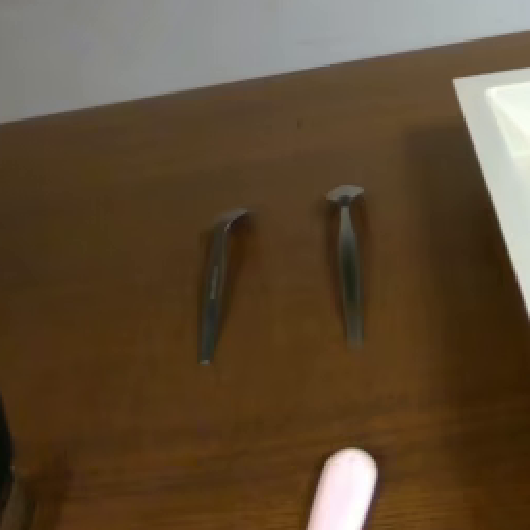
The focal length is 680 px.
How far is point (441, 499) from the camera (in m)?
0.253
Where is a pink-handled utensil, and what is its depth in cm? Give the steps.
Location: (346, 485)
Endpoints: (317, 494), (367, 508)
Size in pixels = √((367 - 317)² + (508 - 494)²) = 52 px
Real size ≈ 1.9 cm
Distance from the camera = focal length · real size / size in pixels = 680 · 1.9 / 52 = 24.8 cm
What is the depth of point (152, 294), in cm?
38.7
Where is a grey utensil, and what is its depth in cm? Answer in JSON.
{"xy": [217, 265], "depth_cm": 39.5}
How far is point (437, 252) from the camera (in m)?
0.371
